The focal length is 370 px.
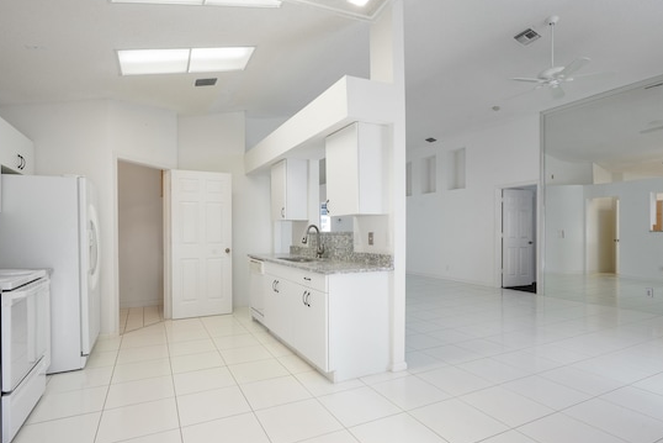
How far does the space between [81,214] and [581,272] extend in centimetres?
760

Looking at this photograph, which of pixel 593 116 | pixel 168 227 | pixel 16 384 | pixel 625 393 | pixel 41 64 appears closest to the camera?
pixel 16 384

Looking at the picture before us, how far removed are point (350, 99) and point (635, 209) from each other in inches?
198

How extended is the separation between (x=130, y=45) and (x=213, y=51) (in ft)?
2.58

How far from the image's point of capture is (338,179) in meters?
3.27

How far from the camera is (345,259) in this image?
12.4ft

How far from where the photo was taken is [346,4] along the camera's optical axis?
2984mm

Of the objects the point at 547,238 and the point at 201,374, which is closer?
the point at 201,374

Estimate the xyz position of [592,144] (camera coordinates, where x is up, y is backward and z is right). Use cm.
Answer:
(122, -597, 418)

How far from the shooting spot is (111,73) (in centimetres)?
361

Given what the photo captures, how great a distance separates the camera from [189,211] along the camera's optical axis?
16.1 ft

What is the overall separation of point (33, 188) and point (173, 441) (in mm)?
2395

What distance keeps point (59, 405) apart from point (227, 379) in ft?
3.61

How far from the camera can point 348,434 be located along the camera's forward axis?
2.04m

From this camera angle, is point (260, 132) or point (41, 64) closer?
point (41, 64)

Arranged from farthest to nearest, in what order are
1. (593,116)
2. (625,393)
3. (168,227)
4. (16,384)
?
(593,116) > (168,227) > (625,393) > (16,384)

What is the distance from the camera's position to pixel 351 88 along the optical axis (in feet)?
9.48

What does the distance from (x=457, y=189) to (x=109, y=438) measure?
7.69 meters

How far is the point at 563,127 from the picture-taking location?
6194mm

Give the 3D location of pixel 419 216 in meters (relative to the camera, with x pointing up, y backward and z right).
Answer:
(0.11, -9.18, 2.20)

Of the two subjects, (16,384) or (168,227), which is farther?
(168,227)

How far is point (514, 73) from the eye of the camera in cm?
512

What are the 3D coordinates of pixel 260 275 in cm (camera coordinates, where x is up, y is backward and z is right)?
(-65, -430, -84)
